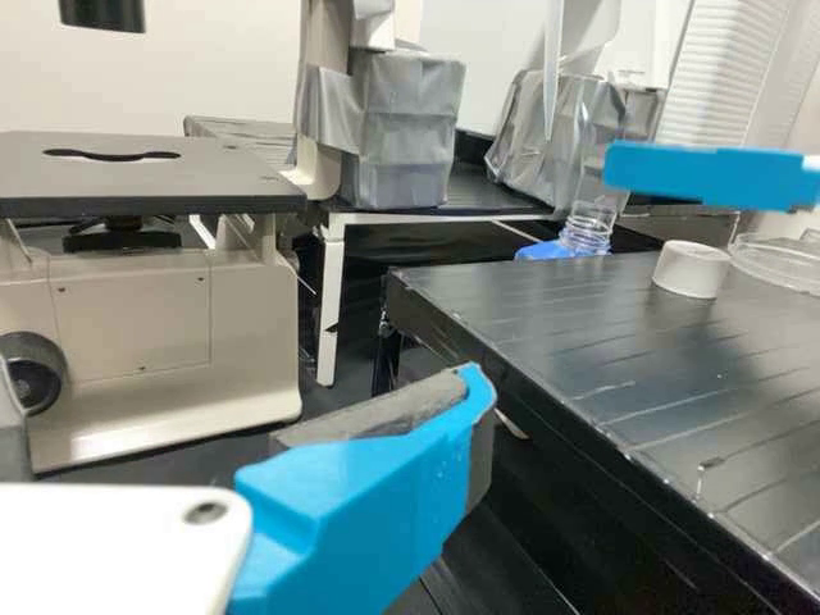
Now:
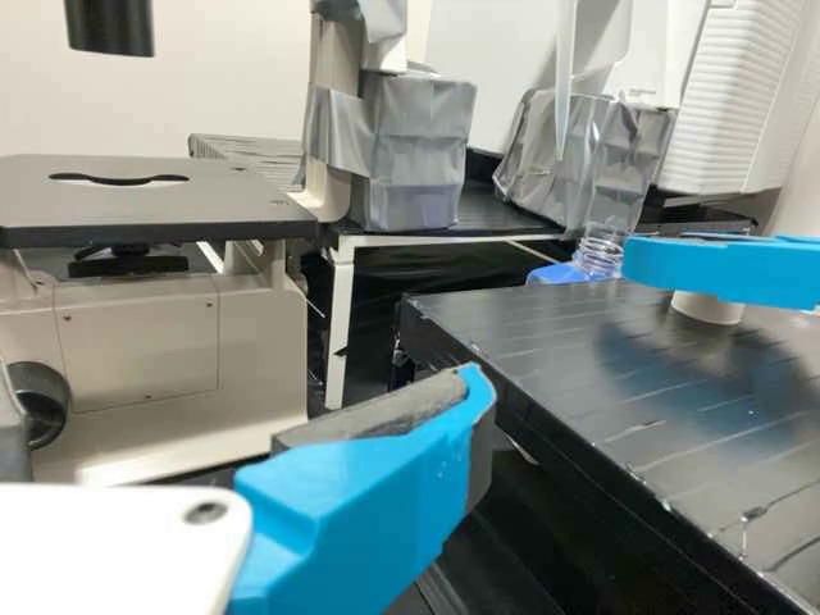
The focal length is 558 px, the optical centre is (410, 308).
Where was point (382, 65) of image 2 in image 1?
[370, 42]
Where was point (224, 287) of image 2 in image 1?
[216, 262]
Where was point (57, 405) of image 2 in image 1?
[52, 373]
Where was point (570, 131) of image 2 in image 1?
[560, 111]
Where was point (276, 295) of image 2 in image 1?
[266, 270]
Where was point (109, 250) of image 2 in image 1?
[102, 225]
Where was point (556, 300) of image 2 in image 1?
[542, 274]
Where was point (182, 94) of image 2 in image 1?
[177, 76]
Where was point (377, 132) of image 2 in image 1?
[366, 110]
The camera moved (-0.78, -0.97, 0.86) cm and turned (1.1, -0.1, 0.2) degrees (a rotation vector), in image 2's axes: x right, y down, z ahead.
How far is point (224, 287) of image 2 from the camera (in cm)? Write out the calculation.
In image 1: (216, 262)
Lens distortion: small
Without the rotation = (216, 262) rotated by (-1.1, 0.1, -0.2) degrees = (217, 273)
Parallax in y = 273 − 287 = -14 px
Pixels from centre = 273 − 308 = -35 px
Depth = (focal length × move down − pixels from centre × move ahead) / parallax = (558 × (-0.97) − (-35) × 0.86) / (-14) = (-541.26 − (-30.1)) / (-14) = -511.16 / (-14) = 36.5 cm
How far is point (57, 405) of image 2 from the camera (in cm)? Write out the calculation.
In image 1: (52, 373)
Lens distortion: small
Without the rotation = (52, 373) rotated by (-1.1, 0.1, -0.2) degrees = (53, 385)
Parallax in y = 385 − 405 = -20 px
Pixels from centre = 385 − 308 = 77 px
Depth = (focal length × move down − pixels from centre × move ahead) / parallax = (558 × (-0.97) − 77 × 0.86) / (-20) = (-541.26 − 66.22) / (-20) = -607.48 / (-20) = 30.4 cm
